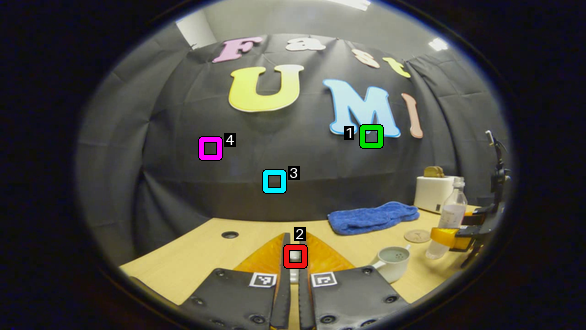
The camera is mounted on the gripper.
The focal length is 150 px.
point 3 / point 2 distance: 48.1 cm.
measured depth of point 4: 53.3 cm.
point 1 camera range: 56.7 cm.
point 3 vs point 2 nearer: Point 2.
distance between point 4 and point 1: 68.8 cm.
